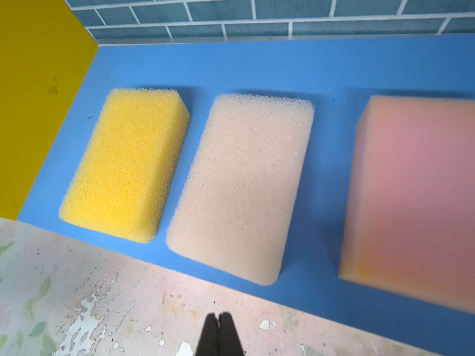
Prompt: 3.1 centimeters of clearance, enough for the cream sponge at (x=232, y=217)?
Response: no

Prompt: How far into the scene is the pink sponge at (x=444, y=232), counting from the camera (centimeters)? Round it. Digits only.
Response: 11

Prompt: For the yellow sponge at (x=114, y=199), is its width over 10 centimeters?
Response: no

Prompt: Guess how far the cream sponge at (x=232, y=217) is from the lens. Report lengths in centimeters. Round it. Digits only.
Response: 14

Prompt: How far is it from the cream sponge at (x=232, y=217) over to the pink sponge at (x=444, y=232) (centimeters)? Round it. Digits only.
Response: 10

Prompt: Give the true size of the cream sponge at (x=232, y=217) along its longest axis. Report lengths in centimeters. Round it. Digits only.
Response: 11

